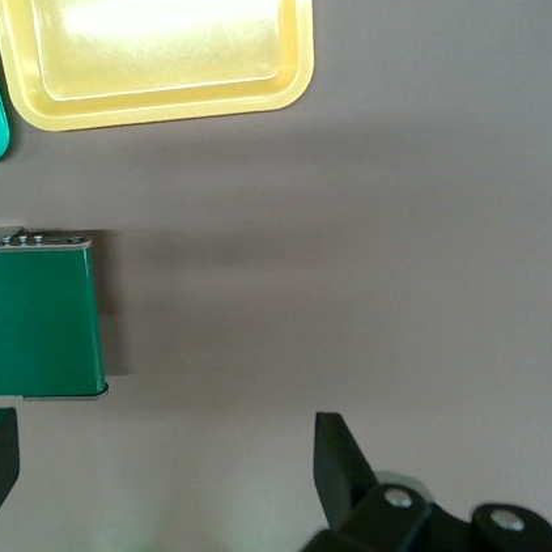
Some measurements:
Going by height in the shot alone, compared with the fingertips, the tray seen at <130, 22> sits higher.
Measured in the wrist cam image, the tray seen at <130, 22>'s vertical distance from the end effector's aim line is 8.6 inches up.
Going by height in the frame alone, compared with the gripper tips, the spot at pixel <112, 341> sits higher.
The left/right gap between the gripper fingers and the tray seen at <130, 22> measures 2.1 inches left.
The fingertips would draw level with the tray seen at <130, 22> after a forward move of 12.2 inches.
